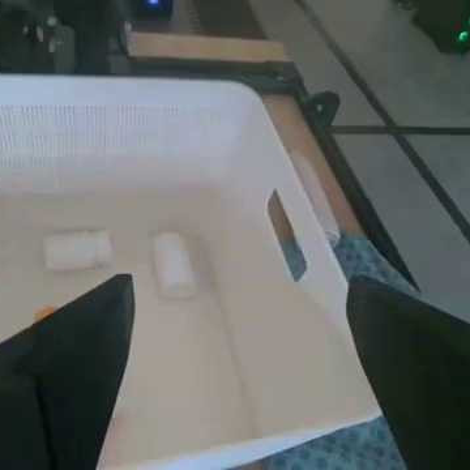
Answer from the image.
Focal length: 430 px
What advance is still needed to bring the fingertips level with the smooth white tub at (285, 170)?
Approximately 0.235 m.

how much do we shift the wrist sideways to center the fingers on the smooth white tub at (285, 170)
Right 0.057 m.

